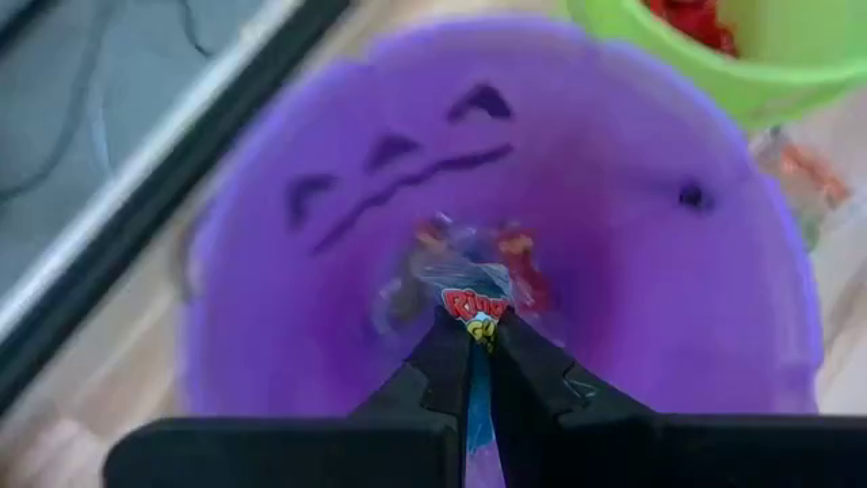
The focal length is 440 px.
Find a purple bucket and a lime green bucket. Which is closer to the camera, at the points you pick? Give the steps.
Purple bucket: pixel (497, 121), depth ~ 17.9 cm
Lime green bucket: pixel (763, 87), depth ~ 15.5 cm
Compare the depths: 15.5 < 17.9
Answer: lime green bucket
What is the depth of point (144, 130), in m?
1.11
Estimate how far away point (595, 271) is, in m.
0.22
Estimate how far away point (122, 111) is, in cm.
111.3
